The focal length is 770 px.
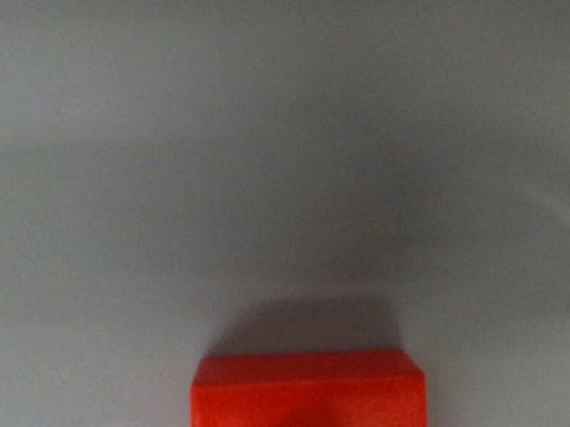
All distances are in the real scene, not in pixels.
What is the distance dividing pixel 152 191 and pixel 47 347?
0.040 metres

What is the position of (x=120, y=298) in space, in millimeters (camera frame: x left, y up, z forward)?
(35, -18, 165)

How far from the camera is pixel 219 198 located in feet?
0.540

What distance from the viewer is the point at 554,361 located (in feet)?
0.558

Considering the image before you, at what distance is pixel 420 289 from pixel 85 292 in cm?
7.1

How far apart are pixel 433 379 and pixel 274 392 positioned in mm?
41

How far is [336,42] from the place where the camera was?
16.3 centimetres

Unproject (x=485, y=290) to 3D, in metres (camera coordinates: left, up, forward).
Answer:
(-0.044, -0.017, 0.168)

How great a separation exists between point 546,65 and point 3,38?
0.370ft

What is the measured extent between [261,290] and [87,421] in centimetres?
4.6

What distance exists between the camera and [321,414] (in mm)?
148

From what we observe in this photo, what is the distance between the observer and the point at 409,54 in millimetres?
164

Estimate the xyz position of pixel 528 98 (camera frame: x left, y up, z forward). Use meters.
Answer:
(-0.052, 0.024, 0.166)

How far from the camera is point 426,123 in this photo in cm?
16.5

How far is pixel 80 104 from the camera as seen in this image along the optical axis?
0.532ft

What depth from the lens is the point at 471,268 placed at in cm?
16.8

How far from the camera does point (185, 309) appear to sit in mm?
166
